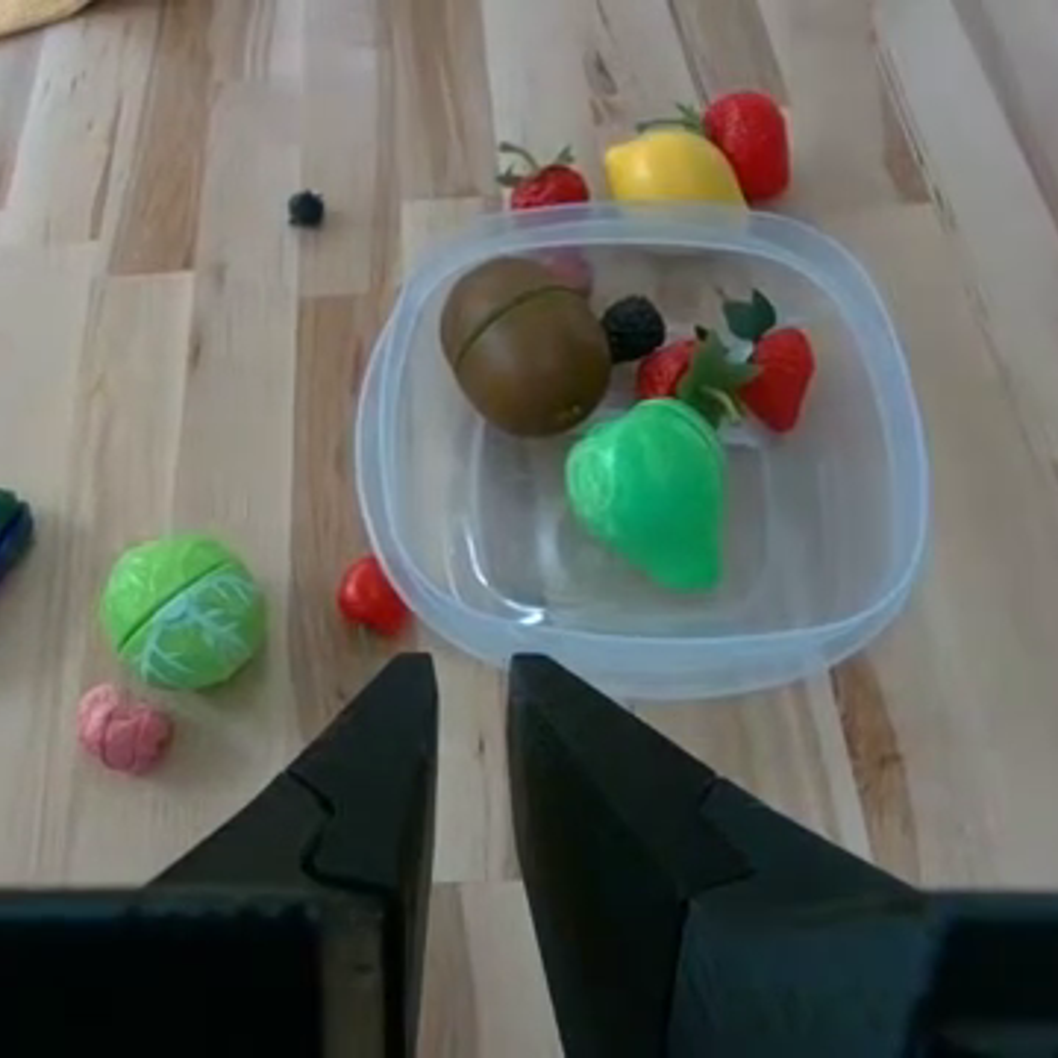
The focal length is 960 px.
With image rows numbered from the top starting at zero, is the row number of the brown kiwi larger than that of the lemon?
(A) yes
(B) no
A
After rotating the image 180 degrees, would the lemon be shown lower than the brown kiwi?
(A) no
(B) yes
B
